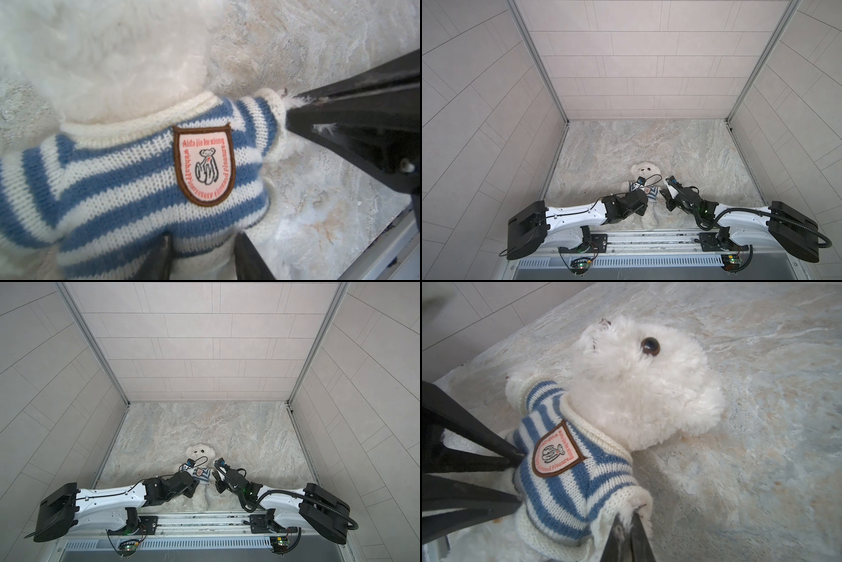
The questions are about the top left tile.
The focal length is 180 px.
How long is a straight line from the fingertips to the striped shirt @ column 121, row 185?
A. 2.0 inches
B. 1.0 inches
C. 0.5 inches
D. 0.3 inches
A
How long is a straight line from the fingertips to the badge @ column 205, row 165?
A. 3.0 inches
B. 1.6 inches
B
